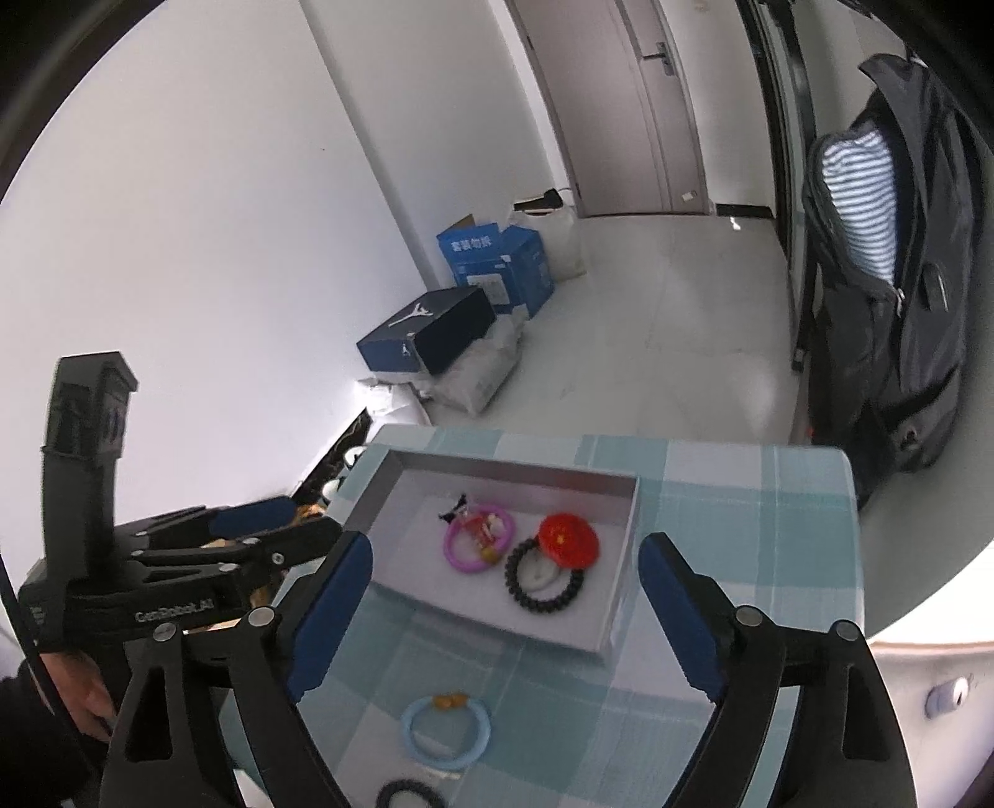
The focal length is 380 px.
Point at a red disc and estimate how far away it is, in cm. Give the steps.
Pixel: (567, 539)
Edge pixels: (543, 519), (595, 561)
Size in pixels = √((595 - 543)² + (561 - 519)²) = 67 px
Physical size ≈ 4.3 cm
Distance from the camera = focal length · physical size / size in pixels = 380 · 4.3 / 67 = 24.4 cm
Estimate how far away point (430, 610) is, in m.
0.24
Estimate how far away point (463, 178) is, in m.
1.34
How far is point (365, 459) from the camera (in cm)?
37.5
